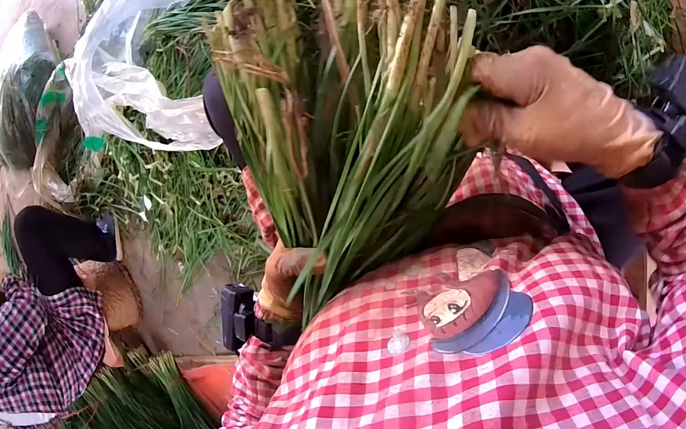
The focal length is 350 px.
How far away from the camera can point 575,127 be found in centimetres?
15.4

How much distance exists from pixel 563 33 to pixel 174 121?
25.59 inches

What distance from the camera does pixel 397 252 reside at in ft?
0.91

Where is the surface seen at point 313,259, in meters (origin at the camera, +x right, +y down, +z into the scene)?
(-0.022, 0.032, 0.249)

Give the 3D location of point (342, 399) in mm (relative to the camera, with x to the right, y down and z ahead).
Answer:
(-5, 107, 183)

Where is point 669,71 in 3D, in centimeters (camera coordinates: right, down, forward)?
(18.6, -8.2, 12.3)

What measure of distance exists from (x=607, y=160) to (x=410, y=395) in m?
0.17

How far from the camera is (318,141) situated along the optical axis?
0.24 meters

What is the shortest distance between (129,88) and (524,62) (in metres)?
0.65

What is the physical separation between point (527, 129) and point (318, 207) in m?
0.15

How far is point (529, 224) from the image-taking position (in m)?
0.29

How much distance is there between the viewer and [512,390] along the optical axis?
13.0 cm

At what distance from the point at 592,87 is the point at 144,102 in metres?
0.64

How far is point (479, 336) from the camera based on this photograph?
0.18 metres

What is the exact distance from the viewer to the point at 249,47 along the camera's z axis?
215 millimetres

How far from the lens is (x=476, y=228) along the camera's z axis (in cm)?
29.1

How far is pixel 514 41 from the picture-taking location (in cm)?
43.1

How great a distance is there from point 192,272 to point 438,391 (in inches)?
37.09
